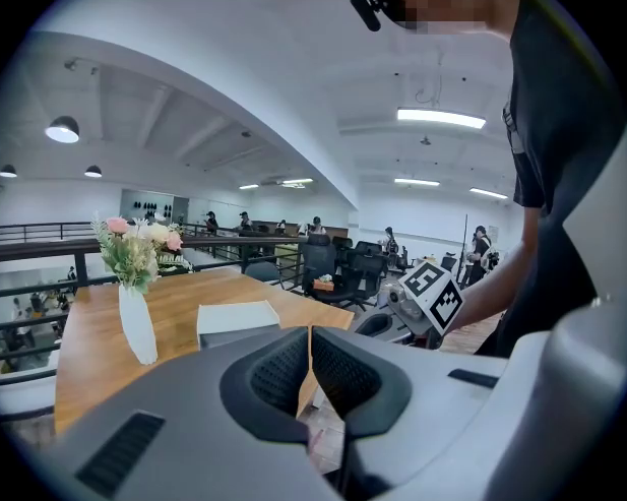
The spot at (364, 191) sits 558 cm from the camera.
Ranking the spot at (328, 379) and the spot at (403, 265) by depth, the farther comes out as the spot at (403, 265).
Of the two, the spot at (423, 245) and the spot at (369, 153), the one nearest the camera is the spot at (369, 153).
